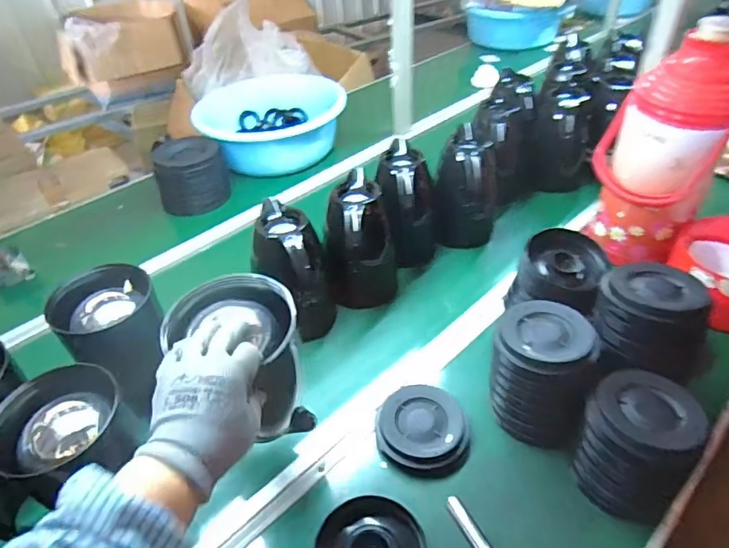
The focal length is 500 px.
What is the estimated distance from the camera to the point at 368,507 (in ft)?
1.935

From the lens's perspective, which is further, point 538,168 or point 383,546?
point 538,168

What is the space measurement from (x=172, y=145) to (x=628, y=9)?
5.804 feet

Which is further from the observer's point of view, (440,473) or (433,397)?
(433,397)

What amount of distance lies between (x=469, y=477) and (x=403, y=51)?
0.988 meters

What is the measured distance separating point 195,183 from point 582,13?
67.38 inches

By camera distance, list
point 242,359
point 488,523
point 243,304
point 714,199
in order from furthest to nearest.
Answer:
point 714,199
point 488,523
point 243,304
point 242,359

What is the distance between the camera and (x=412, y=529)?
0.578 metres

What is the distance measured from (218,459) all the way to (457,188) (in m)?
0.691

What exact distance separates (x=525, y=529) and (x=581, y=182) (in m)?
0.716

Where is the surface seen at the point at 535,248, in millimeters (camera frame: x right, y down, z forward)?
(257, -39, 753)

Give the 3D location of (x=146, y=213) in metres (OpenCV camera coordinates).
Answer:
(-0.495, -0.137, 1.132)

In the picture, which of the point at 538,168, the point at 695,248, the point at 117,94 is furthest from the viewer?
the point at 117,94

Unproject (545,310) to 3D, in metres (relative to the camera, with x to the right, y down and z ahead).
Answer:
(0.235, 0.048, 0.648)

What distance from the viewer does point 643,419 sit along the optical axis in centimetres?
54.8

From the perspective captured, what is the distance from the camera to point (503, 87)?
1078 mm

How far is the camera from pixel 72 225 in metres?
1.069

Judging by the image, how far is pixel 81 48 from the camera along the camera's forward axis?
2247 millimetres

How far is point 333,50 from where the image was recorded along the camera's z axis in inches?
77.12

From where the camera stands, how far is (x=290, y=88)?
4.487 ft

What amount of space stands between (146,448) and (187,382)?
0.180ft

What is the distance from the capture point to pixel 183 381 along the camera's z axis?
1.307 ft

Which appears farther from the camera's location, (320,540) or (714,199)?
(714,199)
